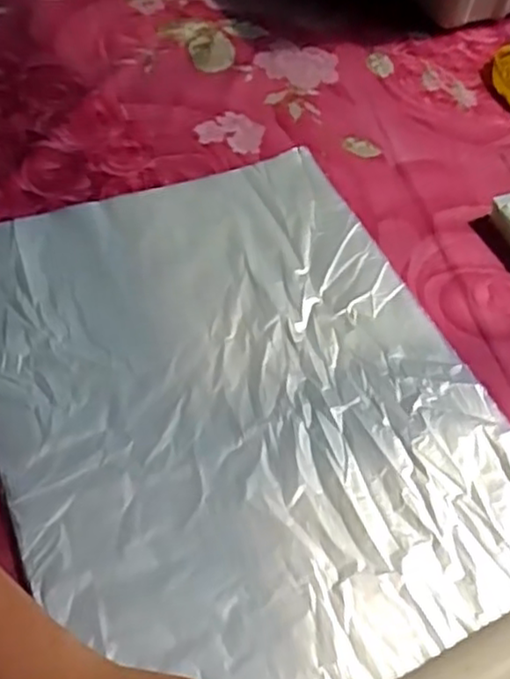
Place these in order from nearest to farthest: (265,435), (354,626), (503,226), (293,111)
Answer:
(354,626) → (265,435) → (503,226) → (293,111)

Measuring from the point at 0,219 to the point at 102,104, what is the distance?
0.152m

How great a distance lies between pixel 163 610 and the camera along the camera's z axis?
0.393m

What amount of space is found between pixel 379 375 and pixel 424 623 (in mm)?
160

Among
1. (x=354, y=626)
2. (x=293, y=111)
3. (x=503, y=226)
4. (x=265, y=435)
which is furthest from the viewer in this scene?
(x=293, y=111)

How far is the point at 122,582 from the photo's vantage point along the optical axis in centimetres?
40.1

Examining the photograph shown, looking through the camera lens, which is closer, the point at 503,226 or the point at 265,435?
the point at 265,435

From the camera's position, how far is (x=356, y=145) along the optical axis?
0.619 m

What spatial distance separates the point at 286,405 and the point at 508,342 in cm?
17.9

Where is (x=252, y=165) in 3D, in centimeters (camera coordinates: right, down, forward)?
(-0.2, -14.6, 58.5)

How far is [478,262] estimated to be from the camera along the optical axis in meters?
0.558

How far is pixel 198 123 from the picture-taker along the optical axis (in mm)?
614

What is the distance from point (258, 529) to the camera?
42.1cm

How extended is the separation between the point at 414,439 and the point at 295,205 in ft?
0.710

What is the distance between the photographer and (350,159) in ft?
2.008

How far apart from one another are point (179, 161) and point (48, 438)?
10.45 inches

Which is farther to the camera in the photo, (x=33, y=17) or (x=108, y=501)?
(x=33, y=17)

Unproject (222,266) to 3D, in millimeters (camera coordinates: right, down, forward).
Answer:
(-24, -55, 530)

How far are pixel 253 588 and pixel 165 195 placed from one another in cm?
31.3

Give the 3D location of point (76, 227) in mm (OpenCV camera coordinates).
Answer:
(-135, -85, 539)

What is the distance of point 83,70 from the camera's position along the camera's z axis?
0.620 metres

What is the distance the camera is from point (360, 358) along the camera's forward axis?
49.0 cm

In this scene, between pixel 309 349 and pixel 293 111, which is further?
pixel 293 111
